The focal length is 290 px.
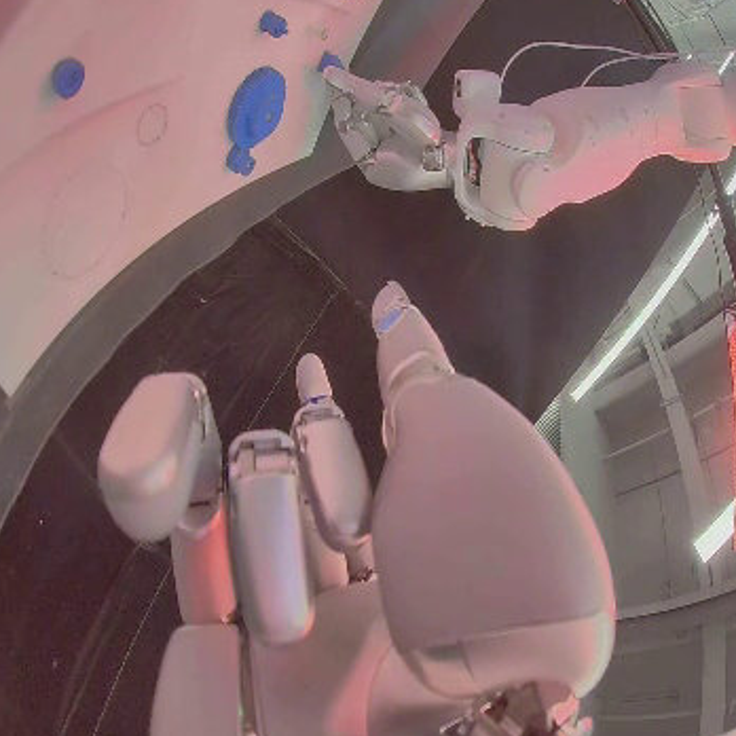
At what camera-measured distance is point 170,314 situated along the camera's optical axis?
0.64 m

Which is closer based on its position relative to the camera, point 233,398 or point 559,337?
point 233,398

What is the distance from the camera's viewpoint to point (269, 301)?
78.6 cm

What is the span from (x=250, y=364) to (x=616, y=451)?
303.3 centimetres

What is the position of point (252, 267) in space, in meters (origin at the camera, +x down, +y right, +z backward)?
(-0.229, -0.323, -0.758)

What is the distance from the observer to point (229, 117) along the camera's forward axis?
0.19 metres

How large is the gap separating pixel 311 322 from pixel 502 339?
735 millimetres

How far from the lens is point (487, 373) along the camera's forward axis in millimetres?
1129

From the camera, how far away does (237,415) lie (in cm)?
73.8

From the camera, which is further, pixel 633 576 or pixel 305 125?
pixel 633 576

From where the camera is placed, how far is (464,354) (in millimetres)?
1095

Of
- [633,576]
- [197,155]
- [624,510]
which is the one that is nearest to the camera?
[197,155]

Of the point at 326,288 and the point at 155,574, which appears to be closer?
the point at 155,574

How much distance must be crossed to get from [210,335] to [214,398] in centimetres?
13.4

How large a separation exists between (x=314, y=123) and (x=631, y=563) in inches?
119.70

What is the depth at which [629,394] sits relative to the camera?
82.73 inches

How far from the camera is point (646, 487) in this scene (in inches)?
68.79

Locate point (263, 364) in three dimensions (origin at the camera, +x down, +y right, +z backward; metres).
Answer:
(-0.011, -0.293, -0.778)

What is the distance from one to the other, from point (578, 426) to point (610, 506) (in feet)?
2.75

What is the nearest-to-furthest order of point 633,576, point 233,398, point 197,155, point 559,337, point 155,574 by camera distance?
1. point 197,155
2. point 155,574
3. point 233,398
4. point 559,337
5. point 633,576

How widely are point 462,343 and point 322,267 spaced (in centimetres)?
57.5

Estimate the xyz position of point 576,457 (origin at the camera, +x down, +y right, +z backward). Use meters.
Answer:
(0.525, 1.606, -1.784)

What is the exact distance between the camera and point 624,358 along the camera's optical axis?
211.2 centimetres
